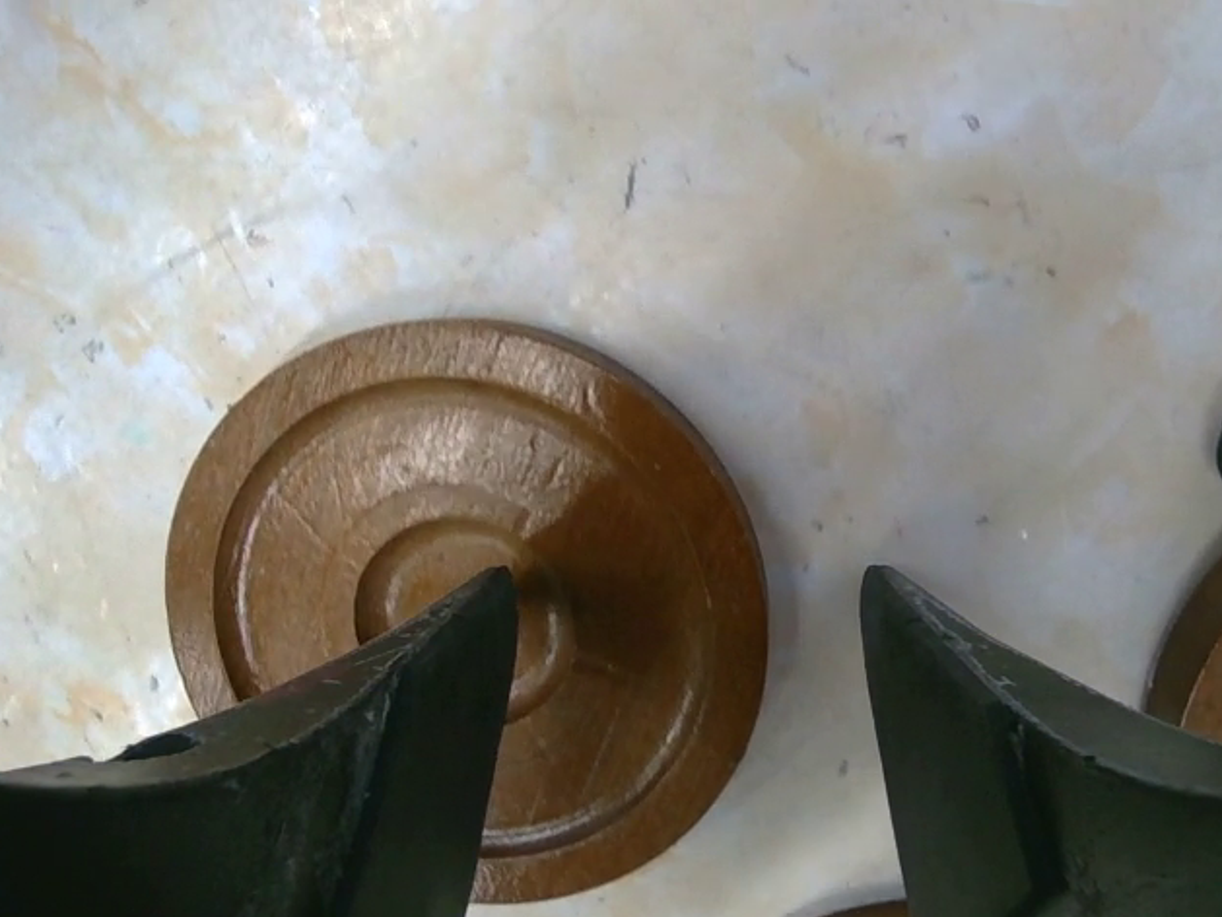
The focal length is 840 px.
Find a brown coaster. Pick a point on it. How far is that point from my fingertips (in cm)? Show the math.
Where the fingertips would meet: pixel (687, 584), depth ≈ 14.9 cm
Brown coaster: pixel (449, 447), depth ≈ 14.5 cm
Ahead = object depth - fingertip depth = 14.5 - 14.9 = -0.4 cm
Right of the fingertips ≈ -4.1 cm
Down from the fingertips ≈ -2.4 cm
Distance = √(ahead² + right² + down²) = √((-0.4)² + (-4.1)² + (-2.4)²) = 4.8 cm
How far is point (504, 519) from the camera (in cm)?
14.7
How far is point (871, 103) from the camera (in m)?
0.135
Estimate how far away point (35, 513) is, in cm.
16.2
